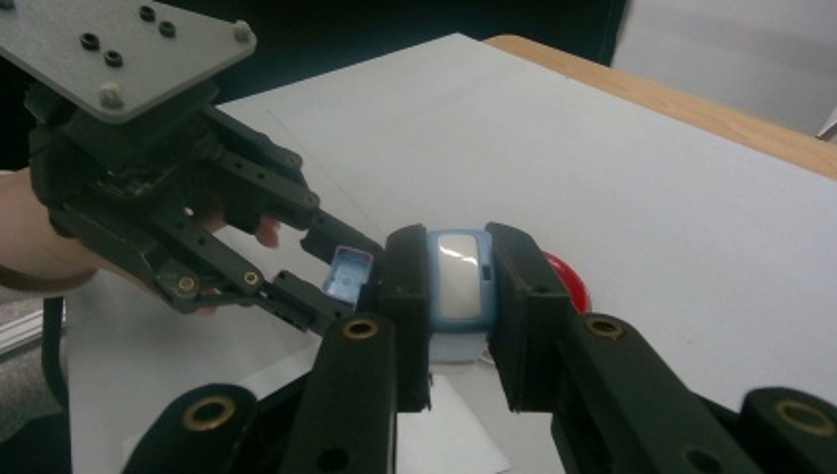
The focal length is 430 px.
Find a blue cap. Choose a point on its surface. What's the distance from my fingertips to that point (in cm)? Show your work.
Where the fingertips would meet: pixel (451, 261), depth ≈ 11.2 cm
Blue cap: pixel (348, 273), depth ≈ 18.2 cm
Ahead = object depth − fingertip depth = 18.2 − 11.2 = 7.0 cm
Right of the fingertips ≈ -3.8 cm
Down from the fingertips ≈ 0.9 cm
Total distance = √(ahead² + right² + down²) = √(7.0² + (-3.8)² + 0.9²) = 8.0 cm
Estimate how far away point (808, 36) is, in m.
1.22
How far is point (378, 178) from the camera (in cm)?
35.6
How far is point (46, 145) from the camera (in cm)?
14.4
